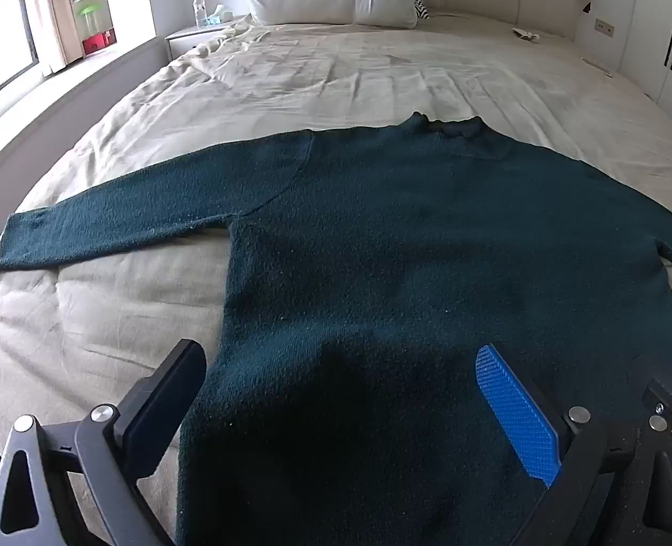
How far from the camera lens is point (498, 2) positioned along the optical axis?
131.6 cm

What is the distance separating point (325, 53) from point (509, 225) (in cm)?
75.7

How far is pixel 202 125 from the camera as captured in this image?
1.703 ft

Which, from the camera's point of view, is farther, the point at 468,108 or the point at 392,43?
the point at 392,43

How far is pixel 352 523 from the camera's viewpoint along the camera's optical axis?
167 mm

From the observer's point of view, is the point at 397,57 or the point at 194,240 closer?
the point at 194,240

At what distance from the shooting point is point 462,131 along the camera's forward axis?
45.9 cm

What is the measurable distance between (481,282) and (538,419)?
0.234m

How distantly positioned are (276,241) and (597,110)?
1051mm

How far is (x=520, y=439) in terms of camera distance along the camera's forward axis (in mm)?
78

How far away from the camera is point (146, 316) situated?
0.272 m

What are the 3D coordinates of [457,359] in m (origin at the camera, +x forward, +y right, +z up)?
(0.240, 0.094, -0.068)

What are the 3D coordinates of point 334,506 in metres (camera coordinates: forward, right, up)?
(0.174, -0.002, -0.151)

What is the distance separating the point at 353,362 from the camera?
23.7cm

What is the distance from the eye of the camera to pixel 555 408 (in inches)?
2.83

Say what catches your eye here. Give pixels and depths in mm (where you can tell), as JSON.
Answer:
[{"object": "water bottle", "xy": [200, 10]}, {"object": "sweater", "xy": [404, 253], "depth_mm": 311}, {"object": "bed", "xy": [351, 66], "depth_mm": 709}]

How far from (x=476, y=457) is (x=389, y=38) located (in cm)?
121.1

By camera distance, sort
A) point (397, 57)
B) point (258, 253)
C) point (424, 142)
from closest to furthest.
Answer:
point (258, 253) < point (424, 142) < point (397, 57)
